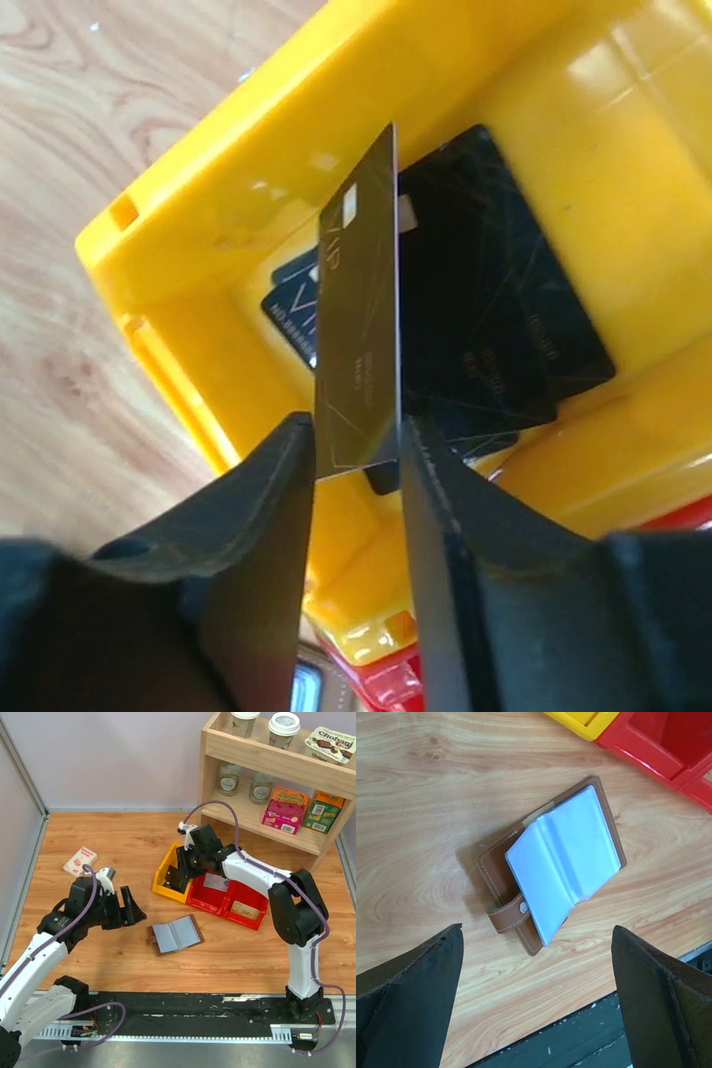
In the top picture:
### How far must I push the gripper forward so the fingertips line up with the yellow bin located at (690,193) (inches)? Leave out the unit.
2.5

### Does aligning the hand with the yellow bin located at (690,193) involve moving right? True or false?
True.

